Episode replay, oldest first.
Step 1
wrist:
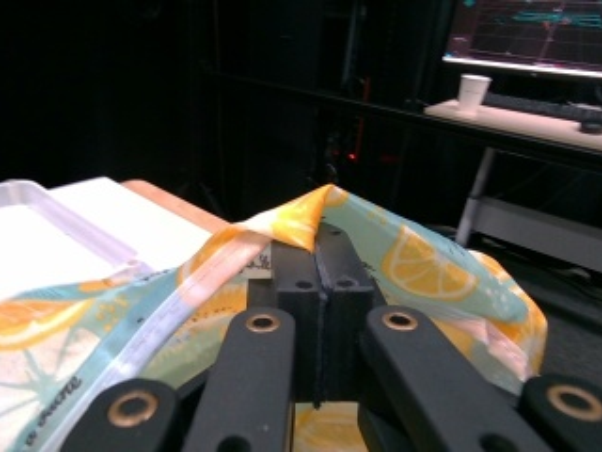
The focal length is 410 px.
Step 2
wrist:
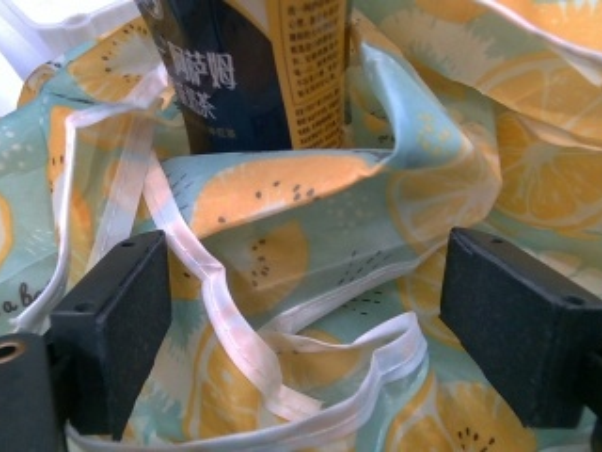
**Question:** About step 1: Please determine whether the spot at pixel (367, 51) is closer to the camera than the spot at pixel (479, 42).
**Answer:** no

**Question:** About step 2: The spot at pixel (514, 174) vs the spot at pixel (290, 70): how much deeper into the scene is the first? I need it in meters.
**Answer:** 0.05

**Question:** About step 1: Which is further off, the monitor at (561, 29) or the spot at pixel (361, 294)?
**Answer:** monitor at (561, 29)

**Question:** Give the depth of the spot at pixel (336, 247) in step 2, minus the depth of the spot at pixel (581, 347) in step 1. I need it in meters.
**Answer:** -1.38

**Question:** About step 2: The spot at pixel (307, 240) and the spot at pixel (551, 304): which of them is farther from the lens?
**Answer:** spot at pixel (307, 240)

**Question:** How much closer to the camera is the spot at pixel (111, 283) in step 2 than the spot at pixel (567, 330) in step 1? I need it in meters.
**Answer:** 1.50

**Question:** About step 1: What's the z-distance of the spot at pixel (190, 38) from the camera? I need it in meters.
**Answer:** 1.39

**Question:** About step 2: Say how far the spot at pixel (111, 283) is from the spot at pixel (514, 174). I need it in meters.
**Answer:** 0.13

